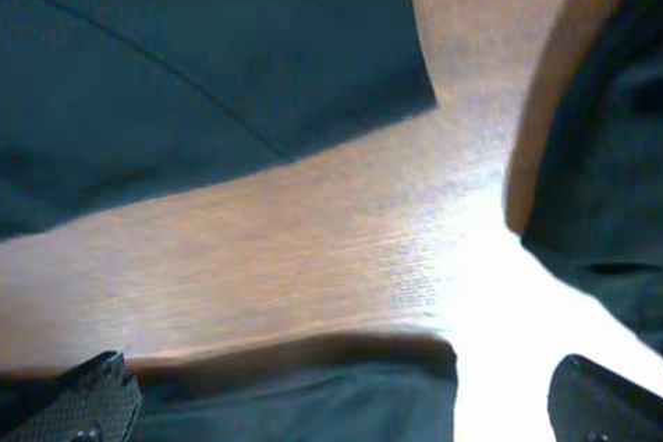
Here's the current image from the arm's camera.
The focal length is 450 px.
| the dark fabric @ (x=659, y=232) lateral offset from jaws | 14.0 centimeters right |
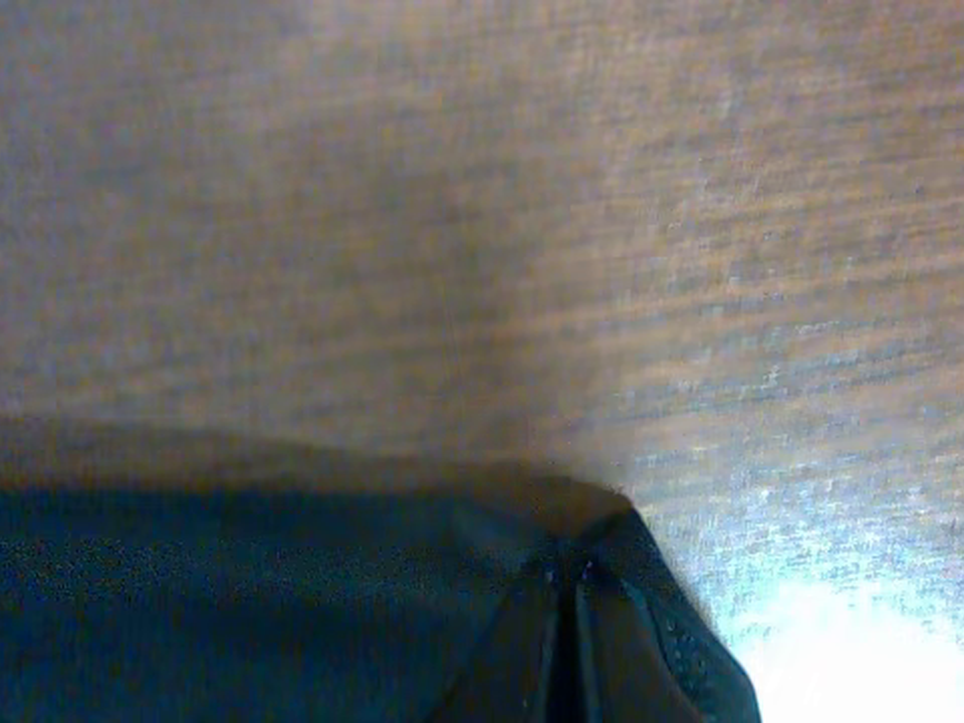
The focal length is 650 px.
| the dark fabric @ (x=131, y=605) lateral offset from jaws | 6.6 centimeters left |
